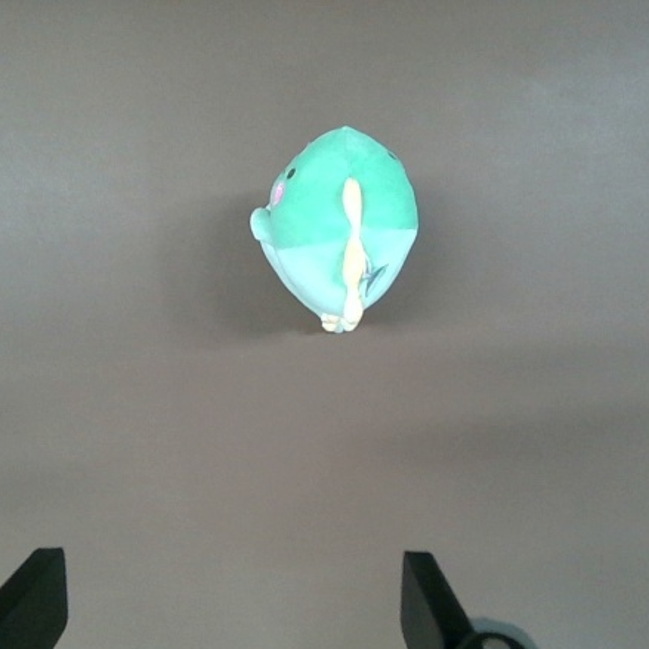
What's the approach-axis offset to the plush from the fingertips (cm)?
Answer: 21.9cm.
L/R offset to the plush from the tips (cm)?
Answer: Right: 5.0cm.
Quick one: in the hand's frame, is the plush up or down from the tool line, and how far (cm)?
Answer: Up: 11.7cm.
